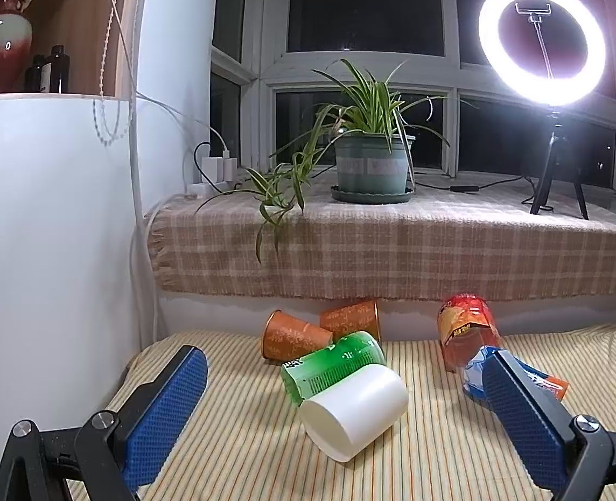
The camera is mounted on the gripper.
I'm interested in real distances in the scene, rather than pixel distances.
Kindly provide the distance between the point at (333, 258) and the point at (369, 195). ~0.125 meters
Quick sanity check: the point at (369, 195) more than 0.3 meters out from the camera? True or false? true
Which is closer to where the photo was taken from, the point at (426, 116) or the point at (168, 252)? the point at (168, 252)
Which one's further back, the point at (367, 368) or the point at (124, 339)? the point at (124, 339)
